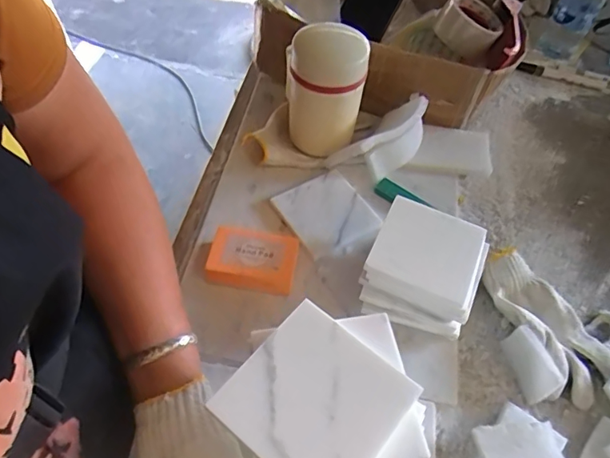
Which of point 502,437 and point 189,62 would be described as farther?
point 189,62

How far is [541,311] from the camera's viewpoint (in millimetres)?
545

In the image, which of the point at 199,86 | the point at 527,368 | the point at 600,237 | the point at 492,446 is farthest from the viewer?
the point at 199,86

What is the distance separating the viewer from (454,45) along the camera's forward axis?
0.681 meters

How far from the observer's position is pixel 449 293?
1.555 feet

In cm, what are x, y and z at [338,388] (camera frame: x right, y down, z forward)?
(2.2, 10.2, 32.2)

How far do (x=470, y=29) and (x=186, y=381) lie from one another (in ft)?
1.814

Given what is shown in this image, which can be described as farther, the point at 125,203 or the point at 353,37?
the point at 353,37

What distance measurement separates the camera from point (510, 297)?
558 millimetres

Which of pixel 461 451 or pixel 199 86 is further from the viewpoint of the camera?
pixel 199 86

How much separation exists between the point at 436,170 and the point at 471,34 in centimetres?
17.9

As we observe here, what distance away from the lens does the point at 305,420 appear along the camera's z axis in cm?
31.2

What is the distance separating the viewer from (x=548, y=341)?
51.3 cm

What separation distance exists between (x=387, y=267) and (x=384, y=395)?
17.9 centimetres

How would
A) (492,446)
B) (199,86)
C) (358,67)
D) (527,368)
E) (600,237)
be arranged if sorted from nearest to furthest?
(492,446), (527,368), (358,67), (600,237), (199,86)

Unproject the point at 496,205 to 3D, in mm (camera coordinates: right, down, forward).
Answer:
(251, -31, 661)

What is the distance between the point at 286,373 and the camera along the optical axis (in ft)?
1.081

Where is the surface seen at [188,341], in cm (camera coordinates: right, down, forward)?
(-9.2, 8.9, 39.6)

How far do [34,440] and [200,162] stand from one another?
144.8cm

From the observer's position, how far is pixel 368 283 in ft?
1.685

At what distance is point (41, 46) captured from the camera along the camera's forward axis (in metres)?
0.300

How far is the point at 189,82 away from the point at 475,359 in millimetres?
1613
